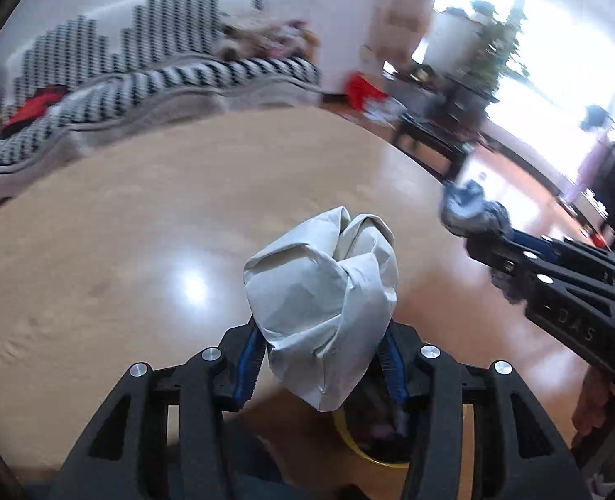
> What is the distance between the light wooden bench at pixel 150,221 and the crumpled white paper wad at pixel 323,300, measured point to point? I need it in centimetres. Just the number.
28.8
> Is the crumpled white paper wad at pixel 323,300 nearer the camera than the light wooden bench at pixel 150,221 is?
Yes.
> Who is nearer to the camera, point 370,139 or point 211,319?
point 211,319
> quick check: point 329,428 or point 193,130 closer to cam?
point 329,428
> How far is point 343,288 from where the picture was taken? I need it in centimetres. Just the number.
8.4
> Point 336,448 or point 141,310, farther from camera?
point 141,310
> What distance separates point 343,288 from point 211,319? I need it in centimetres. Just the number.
17.5
